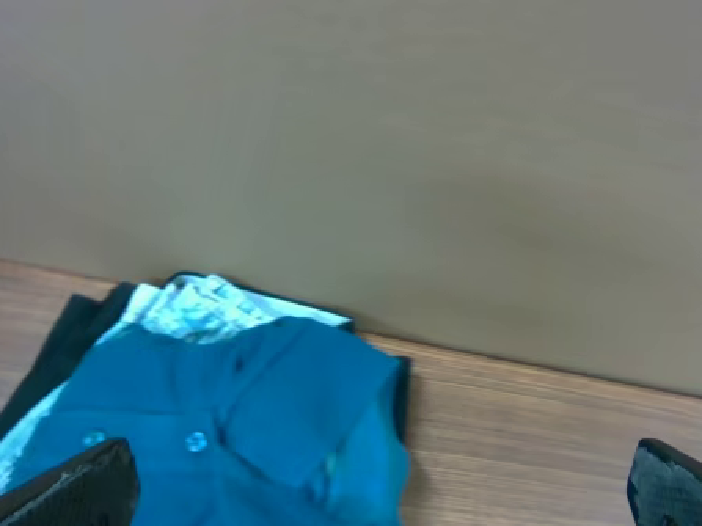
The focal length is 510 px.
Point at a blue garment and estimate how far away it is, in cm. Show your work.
Position in the image: (252, 415)
Opposite edges: (32, 441), (398, 441)
Span in the image = 398 - 32 = 366 px
Actual span ≈ 22.6 cm
Distance = focal length * actual span / span in the image = 510 * 22.6 / 366 = 31.5 cm
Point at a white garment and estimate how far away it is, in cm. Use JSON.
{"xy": [200, 311], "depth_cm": 39.4}
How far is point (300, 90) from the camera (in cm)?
27.7
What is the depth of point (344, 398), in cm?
35.3
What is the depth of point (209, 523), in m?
0.279
